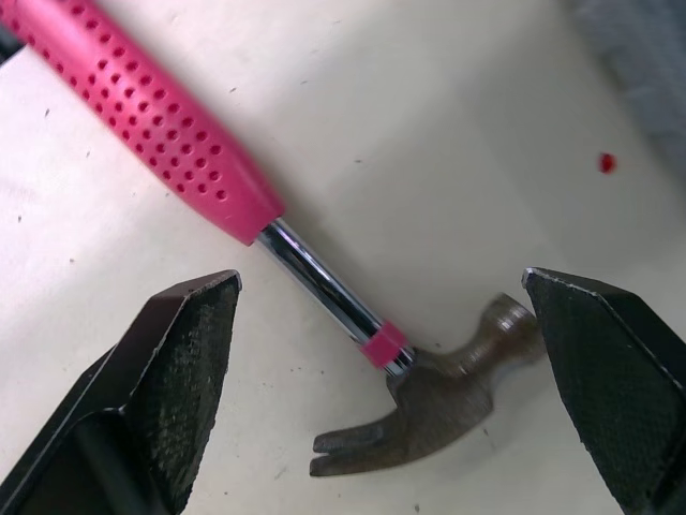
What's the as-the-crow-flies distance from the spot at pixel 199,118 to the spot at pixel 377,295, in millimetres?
67mm
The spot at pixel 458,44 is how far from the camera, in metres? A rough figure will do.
0.11m
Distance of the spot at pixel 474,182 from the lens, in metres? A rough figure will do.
0.12m
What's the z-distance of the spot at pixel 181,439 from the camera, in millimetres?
67mm
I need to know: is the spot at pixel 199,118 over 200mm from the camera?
nope
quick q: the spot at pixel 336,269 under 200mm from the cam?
yep
